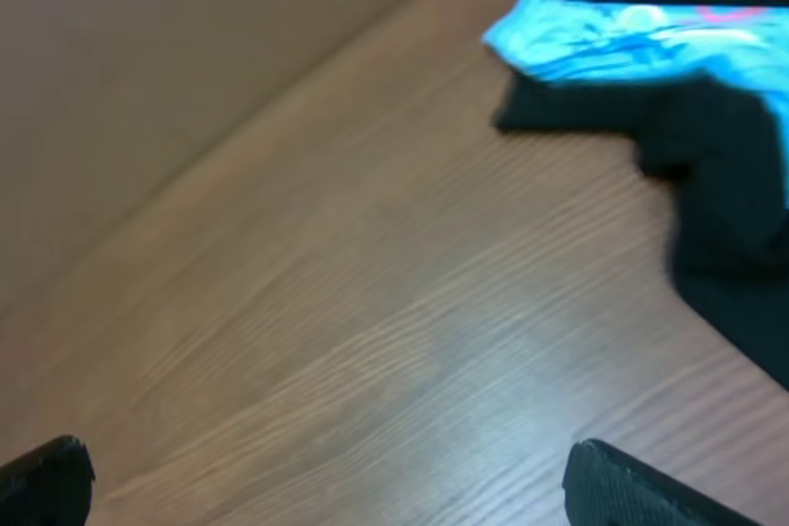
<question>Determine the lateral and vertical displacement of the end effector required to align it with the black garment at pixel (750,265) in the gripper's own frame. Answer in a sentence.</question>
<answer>The in-plane displacement from the gripper axis to the black garment at pixel (750,265) amounts to 28.6 cm to the right and 6.1 cm down.</answer>
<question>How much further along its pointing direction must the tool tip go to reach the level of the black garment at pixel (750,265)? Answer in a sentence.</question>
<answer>To be level with the black garment at pixel (750,265), the gripper must still advance 24.5 cm.</answer>
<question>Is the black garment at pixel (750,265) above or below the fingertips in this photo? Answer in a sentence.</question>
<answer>The black garment at pixel (750,265) appears above the fingertips in the photo.</answer>
